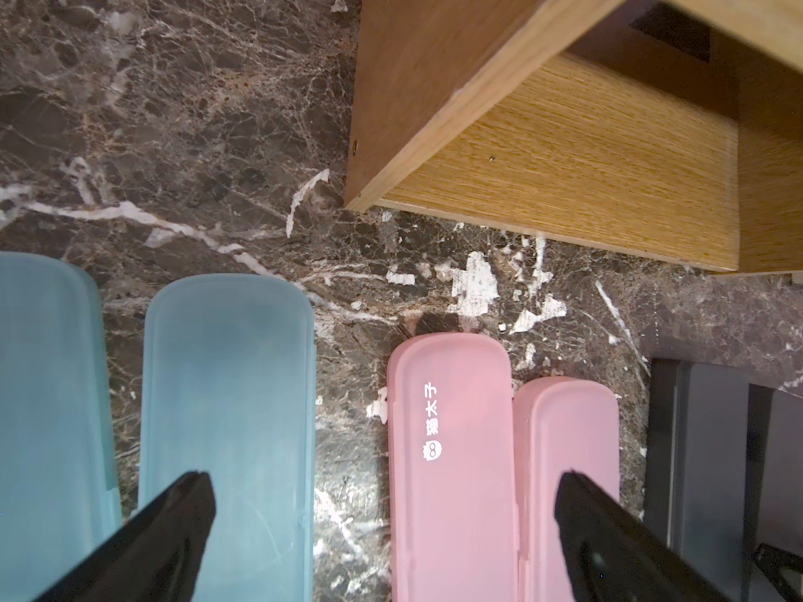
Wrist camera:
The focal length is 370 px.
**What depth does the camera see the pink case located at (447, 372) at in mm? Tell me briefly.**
I'd estimate 205 mm.

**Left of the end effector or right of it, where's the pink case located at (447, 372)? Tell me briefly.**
right

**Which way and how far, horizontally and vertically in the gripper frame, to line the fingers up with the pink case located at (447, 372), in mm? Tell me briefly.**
It's 36 mm right and 46 mm down.

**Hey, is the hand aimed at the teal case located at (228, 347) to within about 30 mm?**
Nope

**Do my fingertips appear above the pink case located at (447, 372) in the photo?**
Nope.

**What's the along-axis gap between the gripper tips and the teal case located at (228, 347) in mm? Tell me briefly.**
Roughly 78 mm.

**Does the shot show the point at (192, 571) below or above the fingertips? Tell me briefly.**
The point at (192, 571) appears below the fingertips in the shot.

